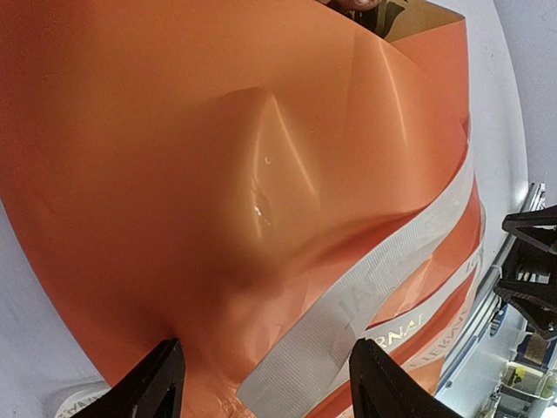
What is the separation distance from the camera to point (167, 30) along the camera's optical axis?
0.063 m

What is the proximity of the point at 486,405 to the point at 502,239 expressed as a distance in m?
0.531

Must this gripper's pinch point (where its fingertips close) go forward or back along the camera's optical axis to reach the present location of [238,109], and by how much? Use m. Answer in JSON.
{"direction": "back", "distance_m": 0.019}

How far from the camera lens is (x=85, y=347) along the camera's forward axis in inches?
3.77

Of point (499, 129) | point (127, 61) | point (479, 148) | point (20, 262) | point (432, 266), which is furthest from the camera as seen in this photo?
point (499, 129)

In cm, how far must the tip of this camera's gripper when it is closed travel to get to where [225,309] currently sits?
2.3

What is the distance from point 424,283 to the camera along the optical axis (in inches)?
5.02

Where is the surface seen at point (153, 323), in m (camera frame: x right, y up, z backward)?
(-0.042, -0.043, -0.094)

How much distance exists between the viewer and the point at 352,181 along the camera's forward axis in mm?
88

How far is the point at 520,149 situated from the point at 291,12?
22.22 inches

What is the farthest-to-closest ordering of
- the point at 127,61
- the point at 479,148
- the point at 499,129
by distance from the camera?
1. the point at 499,129
2. the point at 479,148
3. the point at 127,61

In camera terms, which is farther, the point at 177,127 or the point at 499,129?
the point at 499,129

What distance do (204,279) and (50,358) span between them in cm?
10.1

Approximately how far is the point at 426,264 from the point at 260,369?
0.086 metres

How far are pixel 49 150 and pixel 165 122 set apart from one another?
0.137ft

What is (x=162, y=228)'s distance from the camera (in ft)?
0.284

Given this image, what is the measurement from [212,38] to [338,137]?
0.044 m

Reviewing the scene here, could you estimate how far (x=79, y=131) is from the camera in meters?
0.074

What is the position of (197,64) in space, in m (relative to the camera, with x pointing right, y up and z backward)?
(-0.019, 0.036, -0.070)

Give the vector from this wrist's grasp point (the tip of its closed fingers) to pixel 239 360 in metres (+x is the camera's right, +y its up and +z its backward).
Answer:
(-0.012, -0.006, -0.005)

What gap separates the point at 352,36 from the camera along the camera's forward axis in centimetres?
6.8

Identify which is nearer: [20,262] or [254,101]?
[254,101]

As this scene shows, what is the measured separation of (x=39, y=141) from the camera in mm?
73

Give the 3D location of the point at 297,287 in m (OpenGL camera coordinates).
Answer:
(0.009, -0.028, -0.097)

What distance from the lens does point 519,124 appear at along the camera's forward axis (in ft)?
1.300

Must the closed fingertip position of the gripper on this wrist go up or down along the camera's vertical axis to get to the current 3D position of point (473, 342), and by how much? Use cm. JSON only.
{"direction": "down", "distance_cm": 14.3}

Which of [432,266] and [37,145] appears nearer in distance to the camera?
[37,145]
